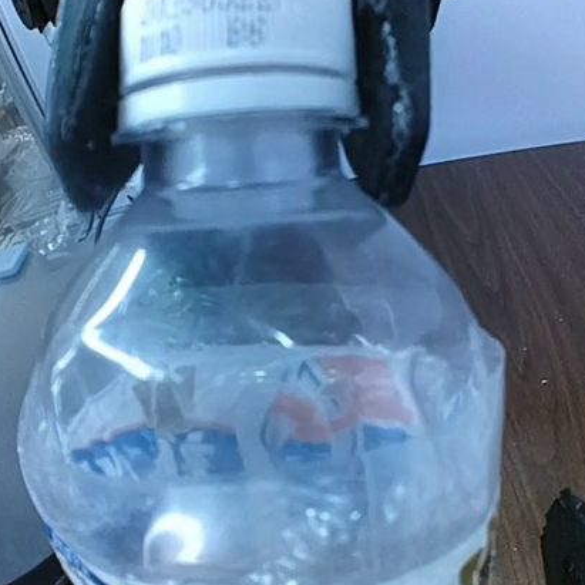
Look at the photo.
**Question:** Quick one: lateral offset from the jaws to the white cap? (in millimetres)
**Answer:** left: 11 millimeters

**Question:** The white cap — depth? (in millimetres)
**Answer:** approximately 42 millimeters

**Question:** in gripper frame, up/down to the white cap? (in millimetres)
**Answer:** up: 91 millimeters

